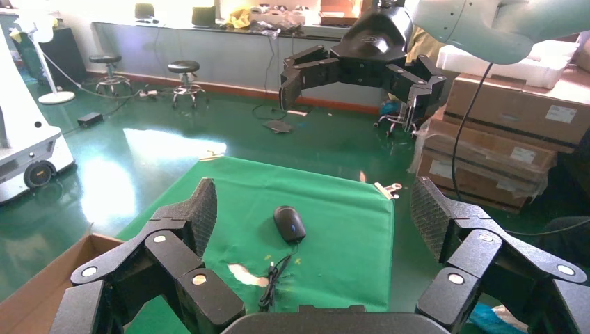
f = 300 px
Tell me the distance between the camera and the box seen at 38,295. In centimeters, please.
Depth: 51.2 centimetres.
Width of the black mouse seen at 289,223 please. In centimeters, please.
Probably around 5.7 centimetres.
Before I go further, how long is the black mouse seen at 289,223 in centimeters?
It measures roughly 9.2 centimetres.
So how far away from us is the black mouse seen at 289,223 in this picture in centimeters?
Depth: 68.1 centimetres.
